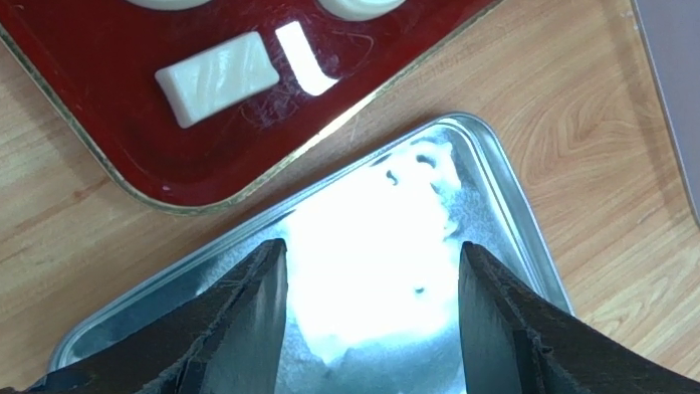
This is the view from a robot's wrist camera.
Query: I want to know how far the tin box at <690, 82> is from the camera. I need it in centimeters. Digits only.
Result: 28.8
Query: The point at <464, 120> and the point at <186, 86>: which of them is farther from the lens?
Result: point at <464, 120>
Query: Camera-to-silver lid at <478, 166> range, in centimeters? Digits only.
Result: 27.1
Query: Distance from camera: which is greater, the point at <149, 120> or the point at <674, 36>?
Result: point at <674, 36>
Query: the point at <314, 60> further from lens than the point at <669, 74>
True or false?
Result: False.
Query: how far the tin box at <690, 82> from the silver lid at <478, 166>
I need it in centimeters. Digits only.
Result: 11.0
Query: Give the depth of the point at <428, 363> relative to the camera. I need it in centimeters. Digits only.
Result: 27.0
